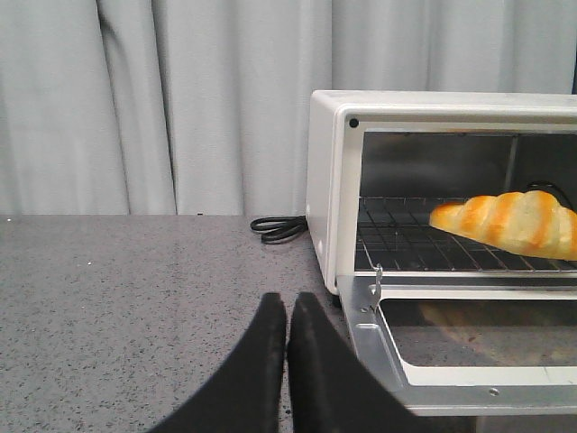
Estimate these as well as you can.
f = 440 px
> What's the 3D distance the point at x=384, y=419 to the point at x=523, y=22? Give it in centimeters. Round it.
78 centimeters
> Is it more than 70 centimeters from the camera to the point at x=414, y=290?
no
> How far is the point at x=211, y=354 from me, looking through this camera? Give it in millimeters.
377 millimeters
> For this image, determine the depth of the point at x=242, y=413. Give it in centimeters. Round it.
6 centimeters
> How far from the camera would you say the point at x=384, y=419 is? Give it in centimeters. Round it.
6 centimeters
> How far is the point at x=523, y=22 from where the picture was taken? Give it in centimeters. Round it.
69 centimeters
